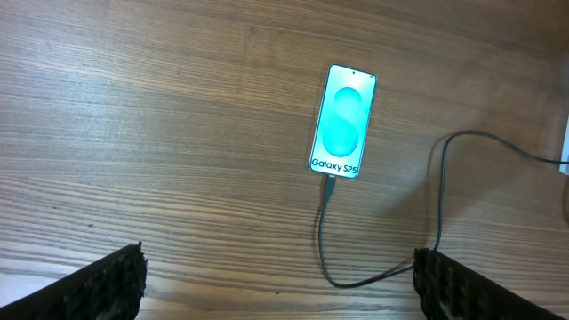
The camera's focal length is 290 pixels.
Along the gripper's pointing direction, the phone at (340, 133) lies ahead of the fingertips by 29.7 centimeters.
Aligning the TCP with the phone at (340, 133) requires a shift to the right.
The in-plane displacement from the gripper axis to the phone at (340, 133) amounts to 7.6 centimeters to the right and 6.7 centimeters down.
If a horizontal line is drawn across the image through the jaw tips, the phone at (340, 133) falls above it.
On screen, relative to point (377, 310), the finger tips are higher.
